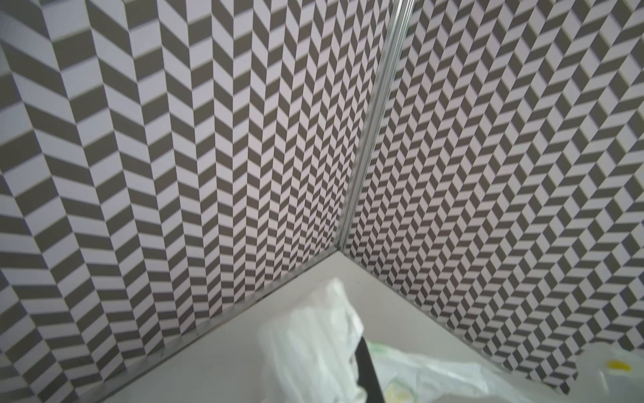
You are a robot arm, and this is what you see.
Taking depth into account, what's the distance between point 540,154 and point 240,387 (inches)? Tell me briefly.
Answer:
Close to 25.4 inches.
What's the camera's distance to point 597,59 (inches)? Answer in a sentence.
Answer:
The camera is 13.6 inches from point 597,59.
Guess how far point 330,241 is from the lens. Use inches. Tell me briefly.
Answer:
Roughly 27.4 inches.
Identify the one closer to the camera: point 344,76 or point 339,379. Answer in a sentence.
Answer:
That's point 339,379.
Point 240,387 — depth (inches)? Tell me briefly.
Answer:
Roughly 14.0 inches from the viewpoint.
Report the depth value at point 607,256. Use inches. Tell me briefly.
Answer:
Roughly 15.9 inches.
